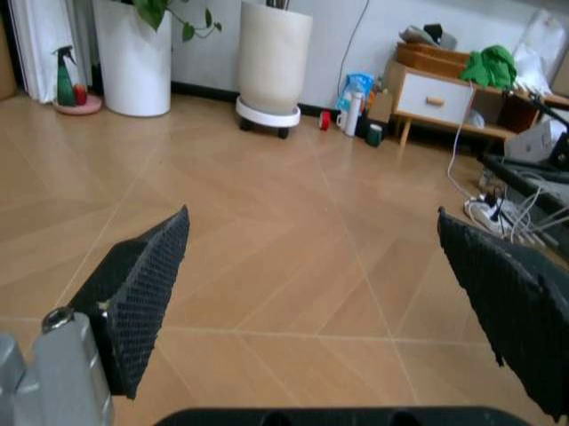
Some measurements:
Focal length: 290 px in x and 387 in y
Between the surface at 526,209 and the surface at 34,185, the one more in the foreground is the surface at 34,185.
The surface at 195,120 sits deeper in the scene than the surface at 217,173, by 0.43 m.
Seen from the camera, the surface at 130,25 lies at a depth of 1.36 m.
